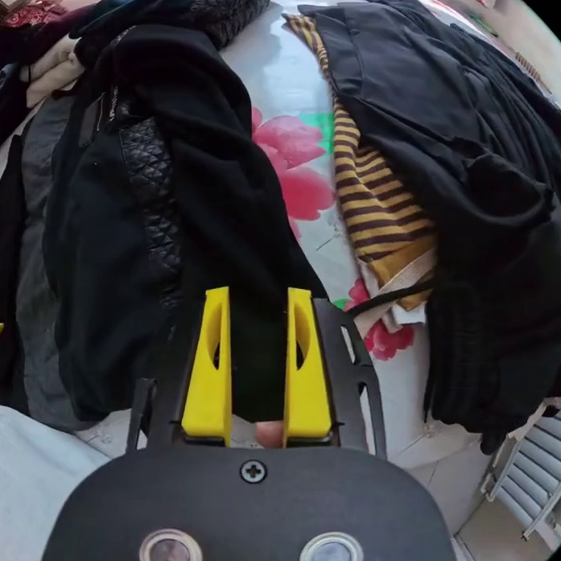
From this vantage point, how far off is the point at (294, 480)? I need it in millimeters. Number only. Answer: 39
At what distance from the camera does the point at (436, 245) appear? I need it in millimeters. Number only. Answer: 170
Camera distance of the point at (352, 308)? I need it in millimeters. Number only. Answer: 179
Distance from camera to the point at (332, 143) minus distance to the point at (273, 483): what is it? I need it in millimeters. Number only. Answer: 158
How far is the point at (348, 124) from where the picture was taken? I need it in millimeters. Number only. Answer: 188
Does the gap between the lens and the point at (356, 167) exceed 300mm? Answer: No
